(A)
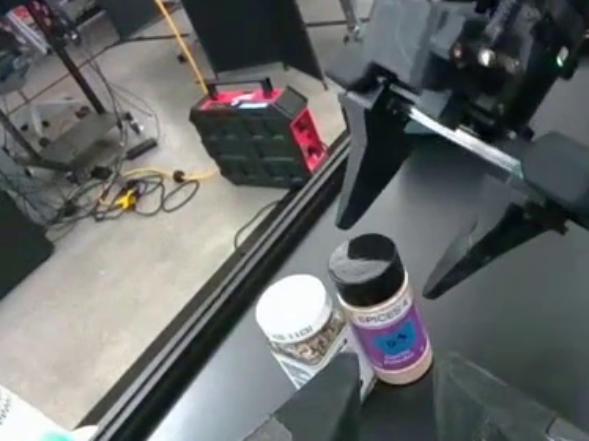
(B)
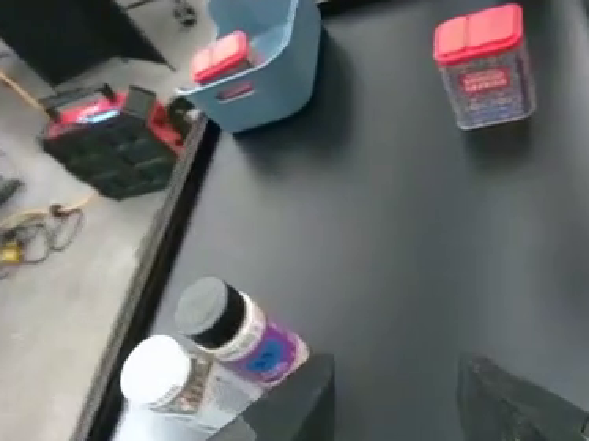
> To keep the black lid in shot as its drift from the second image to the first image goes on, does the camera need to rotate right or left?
right
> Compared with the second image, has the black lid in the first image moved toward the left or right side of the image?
right
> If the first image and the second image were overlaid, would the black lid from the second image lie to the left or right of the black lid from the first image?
left
